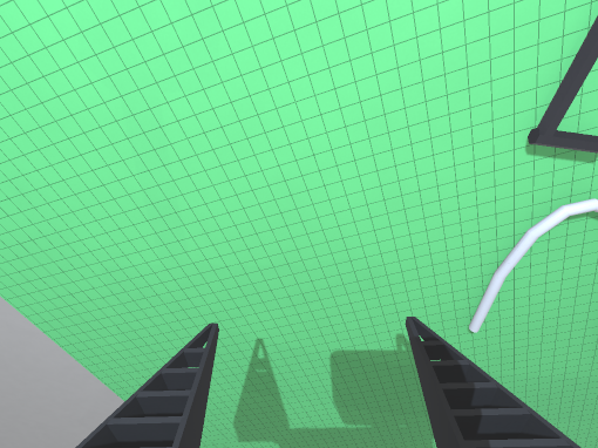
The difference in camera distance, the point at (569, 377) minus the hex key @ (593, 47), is 128 mm.
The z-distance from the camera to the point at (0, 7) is 119 mm.
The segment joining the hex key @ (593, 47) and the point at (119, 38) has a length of 165 mm.
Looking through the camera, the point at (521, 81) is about 131 mm away.
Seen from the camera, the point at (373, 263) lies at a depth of 187 mm.
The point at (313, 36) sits 123 mm from the camera.
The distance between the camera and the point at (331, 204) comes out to 165 mm.
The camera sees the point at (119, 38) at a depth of 124 mm.
